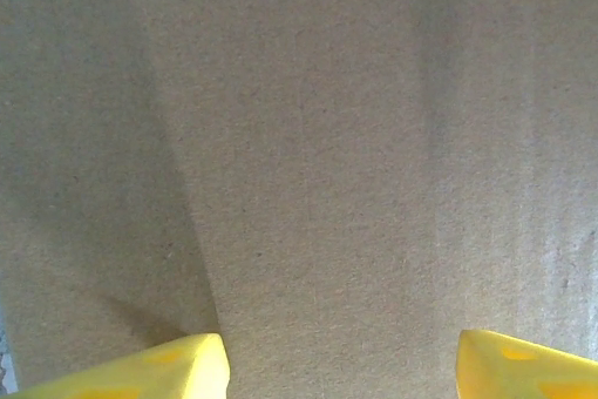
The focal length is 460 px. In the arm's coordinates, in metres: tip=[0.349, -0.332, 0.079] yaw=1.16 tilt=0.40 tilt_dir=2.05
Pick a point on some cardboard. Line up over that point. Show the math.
Cardboard: at (337, 137)
Going straight down, the gripper lands at: (288, 266)
Gap right in the image ≈ 0.017 m
Gap up in the image ≈ 0.042 m
Image right, in the arm's axes = (cos(yaw), sin(yaw)) = (cos(1.16), sin(1.16)) = (0.399, 0.917)
Image up, in the arm's axes = (-sin(yaw), cos(yaw)) = (-0.917, 0.399)
Move = gap right × image right + gap up × image up = 0.017 × (0.399, 0.917) + 0.042 × (-0.917, 0.399) = (-0.032, 0.032) m
New position = tip + move = (0.349, -0.332) + (-0.032, 0.032) = (0.317, -0.300) m
Length of the move = √((-0.032)² + 0.032²) = 0.045 m
Already lined up (within 0.02 m)? 0.045 ≥ 0.02, so no
